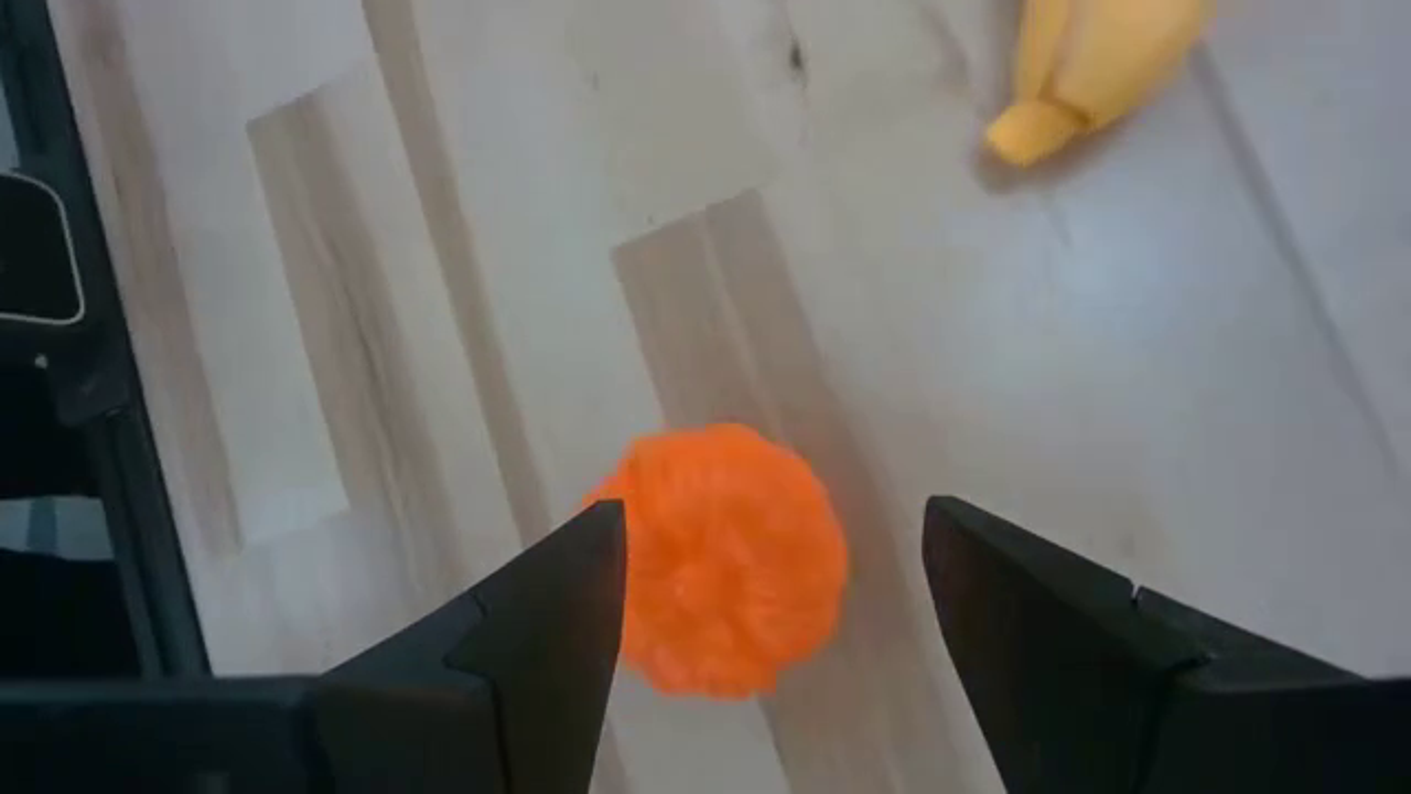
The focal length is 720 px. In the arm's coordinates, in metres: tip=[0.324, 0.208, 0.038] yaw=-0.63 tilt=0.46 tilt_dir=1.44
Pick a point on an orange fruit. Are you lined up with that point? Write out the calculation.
Orange fruit: pixel (726, 559)
Where the gripper would land: (793, 510)
Offset right in the image ~ -0.011 m
Offset up in the image ~ -0.008 m
Image right, in the arm's axes = (cos(yaw), sin(yaw)) = (cos(-0.63), sin(-0.63)) = (0.808, -0.589)
Image up, in the arm's axes = (-sin(yaw), cos(yaw)) = (0.589, 0.808)
Move = offset right * image right + offset up * image up = -0.011 * (0.808, -0.589) + (-0.008) * (0.589, 0.808) = (-0.014, 0.000) m
Goal = tip + move = (0.324, 0.208) + (-0.014, 0.000) = (0.310, 0.208) m
Distance to move = sqrt((-0.014)**2 + 0.000**2) = 0.014 m
Lined up (within 0.02 m)? 0.014 < 0.02, so yes
